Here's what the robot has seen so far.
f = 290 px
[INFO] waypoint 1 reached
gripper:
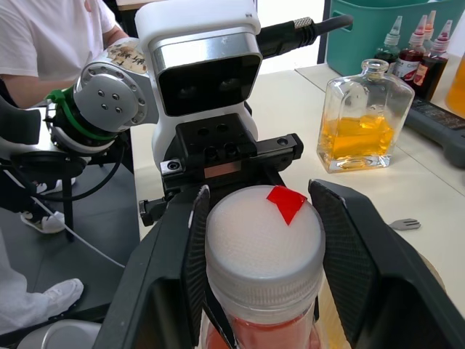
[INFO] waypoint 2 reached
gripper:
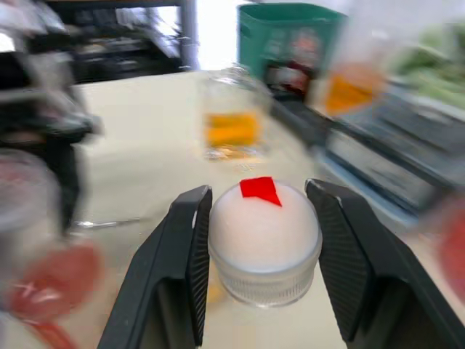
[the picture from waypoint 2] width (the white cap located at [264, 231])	33 millimeters
